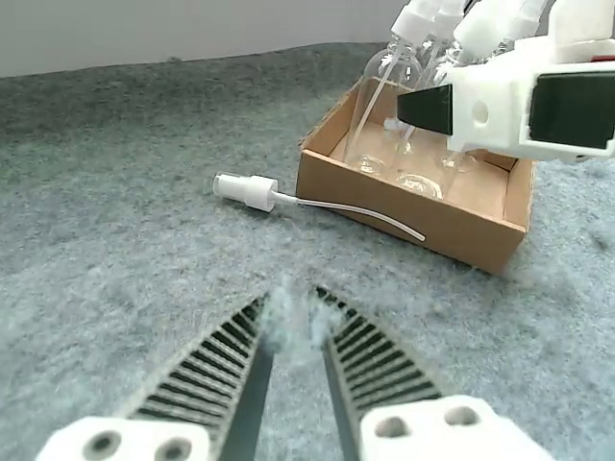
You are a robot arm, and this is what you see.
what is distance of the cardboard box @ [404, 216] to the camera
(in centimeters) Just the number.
28.7

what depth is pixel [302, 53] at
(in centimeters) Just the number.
51.8

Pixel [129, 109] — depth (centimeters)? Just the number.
37.7

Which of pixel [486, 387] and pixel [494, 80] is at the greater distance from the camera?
pixel [486, 387]

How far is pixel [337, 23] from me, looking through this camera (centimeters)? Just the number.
52.8

